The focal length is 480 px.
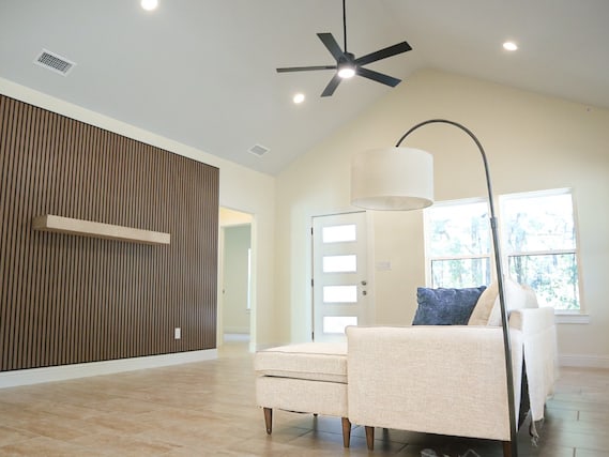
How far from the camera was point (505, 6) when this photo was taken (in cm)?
429

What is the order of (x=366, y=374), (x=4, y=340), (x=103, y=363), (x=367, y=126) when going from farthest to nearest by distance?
1. (x=367, y=126)
2. (x=103, y=363)
3. (x=4, y=340)
4. (x=366, y=374)

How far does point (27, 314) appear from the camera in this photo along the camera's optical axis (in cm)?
433

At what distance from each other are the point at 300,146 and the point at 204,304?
2.95m

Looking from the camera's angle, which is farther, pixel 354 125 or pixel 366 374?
pixel 354 125

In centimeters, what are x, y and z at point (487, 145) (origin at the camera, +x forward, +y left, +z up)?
(632, -240, 109)

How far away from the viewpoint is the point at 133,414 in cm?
317

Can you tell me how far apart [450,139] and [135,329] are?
4.77 metres

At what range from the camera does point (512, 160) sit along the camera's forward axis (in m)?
6.16

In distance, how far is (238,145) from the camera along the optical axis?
22.4 feet

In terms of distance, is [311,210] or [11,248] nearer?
[11,248]

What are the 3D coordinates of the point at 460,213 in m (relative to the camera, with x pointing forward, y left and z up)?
(6.57, -2.13, 0.20)

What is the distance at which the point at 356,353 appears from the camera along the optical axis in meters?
2.46

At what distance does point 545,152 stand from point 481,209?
103cm

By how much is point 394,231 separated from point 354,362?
458 cm

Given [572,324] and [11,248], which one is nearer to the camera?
[11,248]

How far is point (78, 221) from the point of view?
452 cm

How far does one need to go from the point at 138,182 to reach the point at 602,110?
217 inches

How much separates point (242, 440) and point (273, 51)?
14.4ft

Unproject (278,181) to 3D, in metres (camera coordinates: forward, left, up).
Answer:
(8.09, 0.44, 0.80)

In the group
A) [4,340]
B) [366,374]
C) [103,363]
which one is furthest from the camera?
[103,363]

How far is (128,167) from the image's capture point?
217 inches

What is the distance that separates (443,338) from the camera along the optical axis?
2298mm
